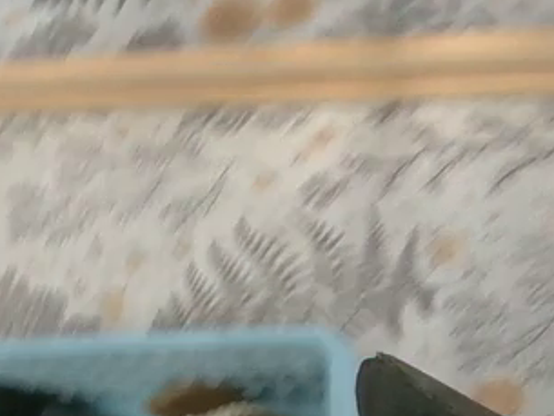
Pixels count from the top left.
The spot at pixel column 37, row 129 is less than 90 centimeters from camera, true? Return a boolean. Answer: True
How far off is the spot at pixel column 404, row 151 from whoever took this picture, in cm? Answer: 44.4 centimeters.
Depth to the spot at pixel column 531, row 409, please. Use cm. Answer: 36.5 centimeters.
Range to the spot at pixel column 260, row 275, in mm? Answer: 431 millimeters.
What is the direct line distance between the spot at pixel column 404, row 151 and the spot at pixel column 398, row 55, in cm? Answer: 5.3 centimeters.
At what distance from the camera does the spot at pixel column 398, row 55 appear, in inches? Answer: 16.6 inches.
